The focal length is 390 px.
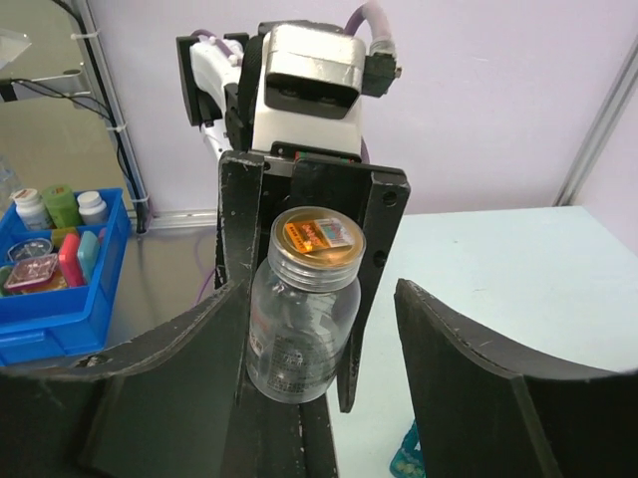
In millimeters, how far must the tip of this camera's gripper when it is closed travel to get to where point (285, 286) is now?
16

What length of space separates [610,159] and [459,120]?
0.367m

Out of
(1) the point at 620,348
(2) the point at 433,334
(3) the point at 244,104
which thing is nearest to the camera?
(2) the point at 433,334

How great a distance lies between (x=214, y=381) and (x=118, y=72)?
730mm

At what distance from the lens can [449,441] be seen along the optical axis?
0.082 meters

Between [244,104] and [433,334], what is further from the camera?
[244,104]

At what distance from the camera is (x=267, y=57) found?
16.7cm

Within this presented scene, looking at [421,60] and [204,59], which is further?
[421,60]

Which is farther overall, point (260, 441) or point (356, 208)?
point (260, 441)

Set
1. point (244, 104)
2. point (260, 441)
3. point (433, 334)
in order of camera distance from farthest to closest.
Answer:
point (260, 441), point (244, 104), point (433, 334)

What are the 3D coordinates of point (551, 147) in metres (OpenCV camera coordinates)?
(0.535, -0.221, 0.905)

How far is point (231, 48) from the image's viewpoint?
0.436 m

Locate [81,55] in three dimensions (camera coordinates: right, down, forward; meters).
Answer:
(-0.389, -0.300, 0.619)

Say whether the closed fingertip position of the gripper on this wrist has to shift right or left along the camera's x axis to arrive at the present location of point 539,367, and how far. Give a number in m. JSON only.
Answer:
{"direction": "right", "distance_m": 0.037}

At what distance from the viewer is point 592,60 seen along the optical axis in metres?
0.787

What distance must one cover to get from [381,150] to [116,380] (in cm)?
83.1

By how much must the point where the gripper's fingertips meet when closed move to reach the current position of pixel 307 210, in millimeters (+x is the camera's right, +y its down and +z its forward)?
(-6, -31, 22)

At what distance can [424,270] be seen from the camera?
0.762 metres

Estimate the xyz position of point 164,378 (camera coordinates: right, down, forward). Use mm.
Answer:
(-29, 25, 70)

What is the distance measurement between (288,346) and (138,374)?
0.110m

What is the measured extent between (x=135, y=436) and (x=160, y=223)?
2.773 ft

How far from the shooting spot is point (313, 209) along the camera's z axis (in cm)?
17.3

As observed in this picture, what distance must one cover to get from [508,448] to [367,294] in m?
0.159

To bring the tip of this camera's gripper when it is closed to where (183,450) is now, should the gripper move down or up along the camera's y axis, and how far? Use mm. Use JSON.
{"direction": "down", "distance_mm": 26}

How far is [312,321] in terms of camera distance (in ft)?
0.531

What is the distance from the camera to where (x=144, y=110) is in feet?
2.339

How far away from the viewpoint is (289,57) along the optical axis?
0.161 m
